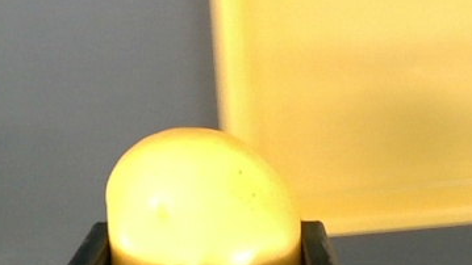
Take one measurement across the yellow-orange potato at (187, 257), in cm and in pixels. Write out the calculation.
Physical size ≈ 5.3 cm
Endpoints: (112, 258), (299, 256)
Apparent size = √((299 − 112)² + (258 − 256)²) = 187 px
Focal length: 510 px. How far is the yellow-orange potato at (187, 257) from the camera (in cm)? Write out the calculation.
Distance from the camera = focal length × physical size ÷ apparent size = 510 × 5.3 ÷ 187 = 14.5 cm
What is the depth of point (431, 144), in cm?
44.8
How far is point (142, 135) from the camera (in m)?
0.437
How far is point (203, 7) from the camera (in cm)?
41.3
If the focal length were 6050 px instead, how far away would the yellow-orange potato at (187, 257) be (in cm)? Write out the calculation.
Distance from the camera = focal length × physical size ÷ apparent size = 6050 × 5.3 ÷ 187 = 171.5 cm
